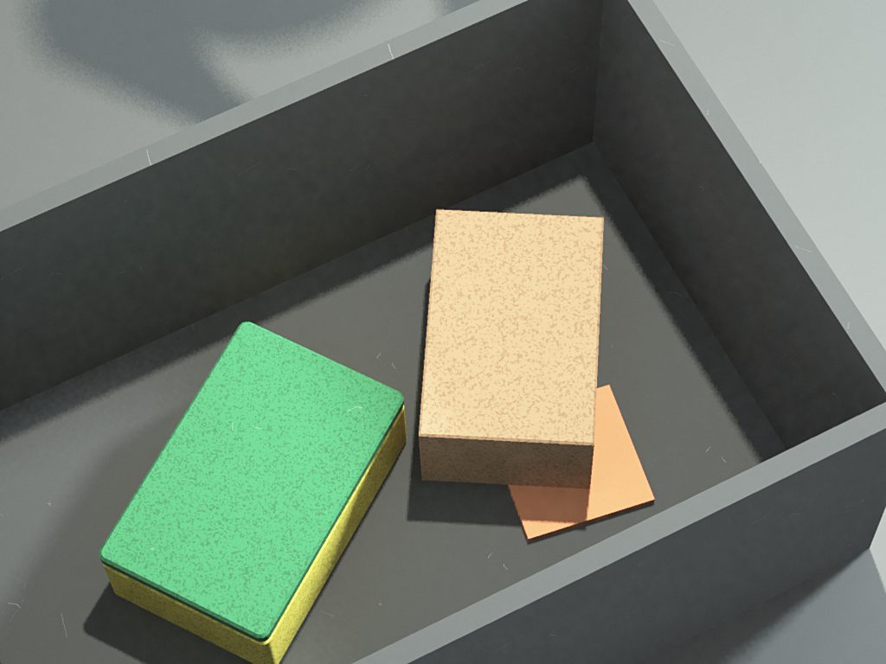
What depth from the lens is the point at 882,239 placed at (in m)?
0.89

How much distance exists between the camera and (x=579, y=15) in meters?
0.83

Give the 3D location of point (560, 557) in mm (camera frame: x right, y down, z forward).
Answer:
(42, 80, 835)

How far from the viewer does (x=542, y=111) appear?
2.856 feet

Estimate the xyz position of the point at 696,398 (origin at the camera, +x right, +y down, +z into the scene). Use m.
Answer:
(0.093, 0.024, 0.861)

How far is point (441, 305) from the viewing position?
0.83m

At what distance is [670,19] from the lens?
93.9cm

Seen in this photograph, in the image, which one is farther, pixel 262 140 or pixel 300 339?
pixel 300 339

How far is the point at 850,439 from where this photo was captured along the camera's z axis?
2.380 feet

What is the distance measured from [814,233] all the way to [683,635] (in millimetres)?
174

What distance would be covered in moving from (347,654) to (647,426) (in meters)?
0.14

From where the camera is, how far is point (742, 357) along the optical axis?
2.796 ft

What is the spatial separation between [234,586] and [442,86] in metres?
0.19

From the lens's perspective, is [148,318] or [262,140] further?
[148,318]

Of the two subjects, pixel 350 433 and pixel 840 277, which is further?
pixel 840 277

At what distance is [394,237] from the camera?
2.932 ft

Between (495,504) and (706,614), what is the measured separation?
0.289 ft
